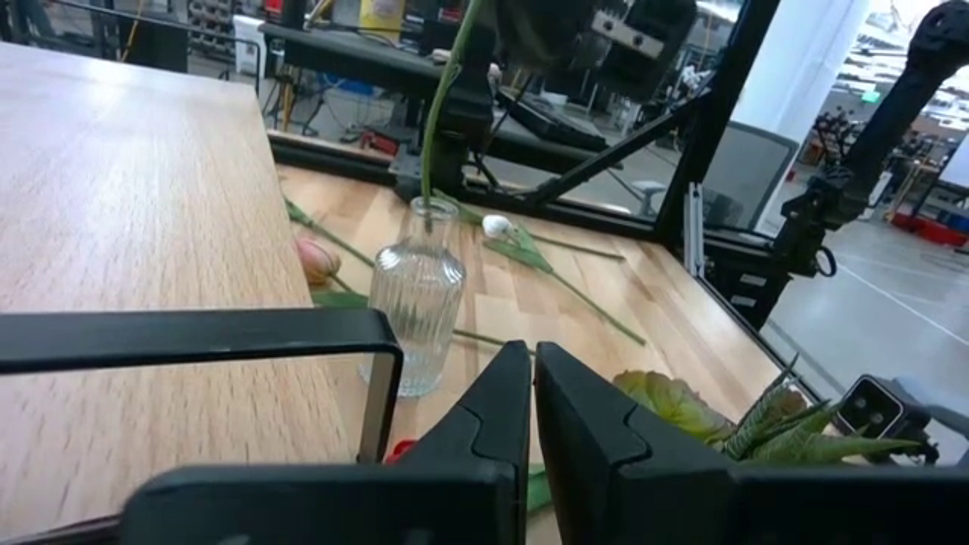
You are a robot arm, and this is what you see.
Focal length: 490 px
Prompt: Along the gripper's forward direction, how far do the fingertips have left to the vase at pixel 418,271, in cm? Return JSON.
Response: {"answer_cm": 21.2}

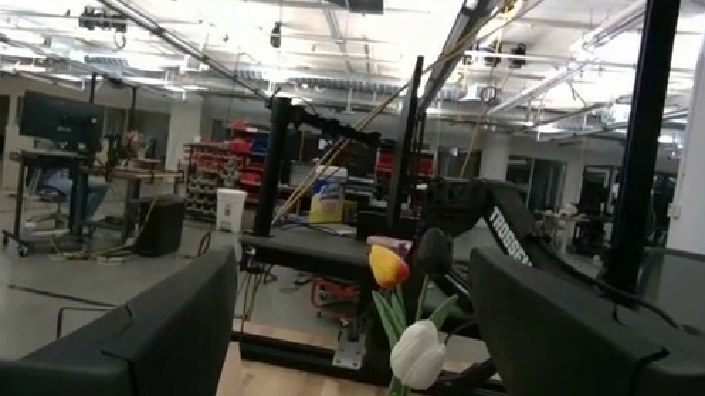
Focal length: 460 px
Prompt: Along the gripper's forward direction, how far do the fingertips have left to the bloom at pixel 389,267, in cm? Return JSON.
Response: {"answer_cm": 29.1}

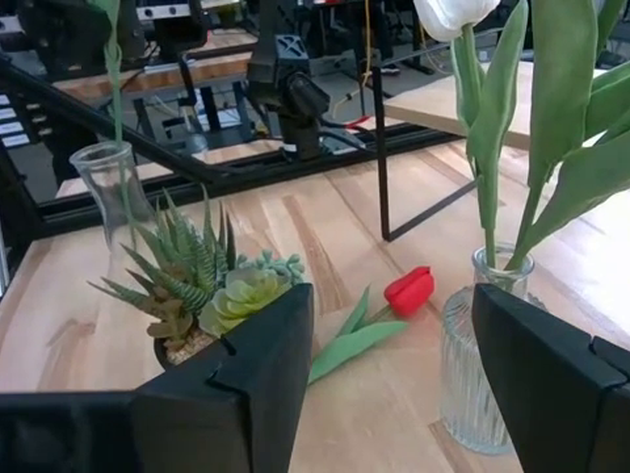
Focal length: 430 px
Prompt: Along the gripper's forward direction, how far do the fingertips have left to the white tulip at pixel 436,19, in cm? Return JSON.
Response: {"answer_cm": 10.2}

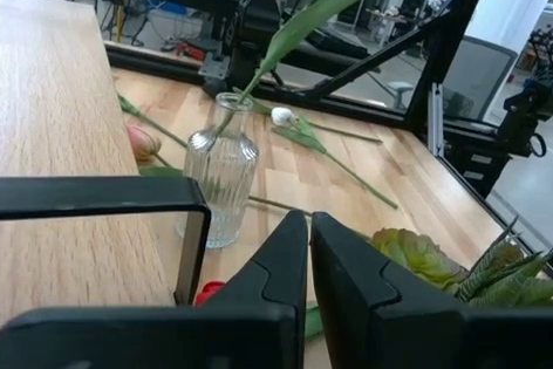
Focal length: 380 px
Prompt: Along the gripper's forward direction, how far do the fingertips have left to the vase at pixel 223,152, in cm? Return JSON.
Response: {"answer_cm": 21.1}

